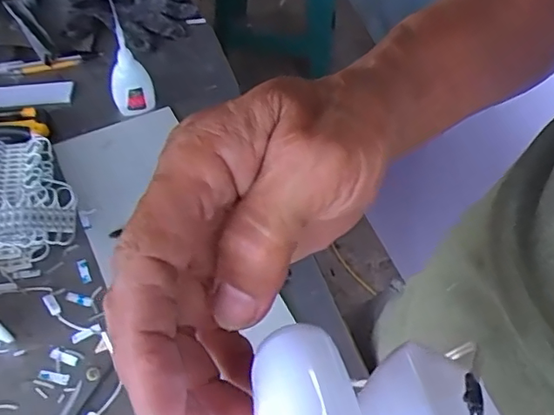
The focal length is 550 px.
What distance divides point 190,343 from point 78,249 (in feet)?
1.259

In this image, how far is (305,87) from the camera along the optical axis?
186 millimetres

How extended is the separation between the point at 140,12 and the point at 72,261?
1.245 ft

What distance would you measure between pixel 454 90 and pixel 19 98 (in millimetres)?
539

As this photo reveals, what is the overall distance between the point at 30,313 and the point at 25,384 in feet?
0.204

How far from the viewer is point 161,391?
141 mm

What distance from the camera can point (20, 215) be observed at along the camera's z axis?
1.684 feet

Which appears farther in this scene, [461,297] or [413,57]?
[461,297]

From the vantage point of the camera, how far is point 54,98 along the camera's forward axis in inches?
25.29

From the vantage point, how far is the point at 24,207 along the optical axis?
1.716 ft

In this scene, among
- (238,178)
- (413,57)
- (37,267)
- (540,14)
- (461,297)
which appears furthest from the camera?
(37,267)

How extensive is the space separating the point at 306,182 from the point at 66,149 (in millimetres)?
490

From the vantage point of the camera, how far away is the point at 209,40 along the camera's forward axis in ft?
2.392

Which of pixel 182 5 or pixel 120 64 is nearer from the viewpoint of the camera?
pixel 120 64

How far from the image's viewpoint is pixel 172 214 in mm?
159

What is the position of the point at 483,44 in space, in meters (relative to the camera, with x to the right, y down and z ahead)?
(0.106, -0.084, 0.280)

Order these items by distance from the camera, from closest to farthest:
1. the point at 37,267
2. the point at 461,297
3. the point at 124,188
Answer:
the point at 461,297
the point at 37,267
the point at 124,188

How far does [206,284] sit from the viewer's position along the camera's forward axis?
203 mm

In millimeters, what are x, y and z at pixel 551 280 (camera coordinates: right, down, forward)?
(119, 31, 237)

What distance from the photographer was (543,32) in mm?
319

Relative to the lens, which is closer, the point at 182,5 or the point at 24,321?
the point at 24,321

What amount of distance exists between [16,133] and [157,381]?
1.756 ft

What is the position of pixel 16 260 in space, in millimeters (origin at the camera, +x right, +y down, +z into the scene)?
(-244, 49, 514)
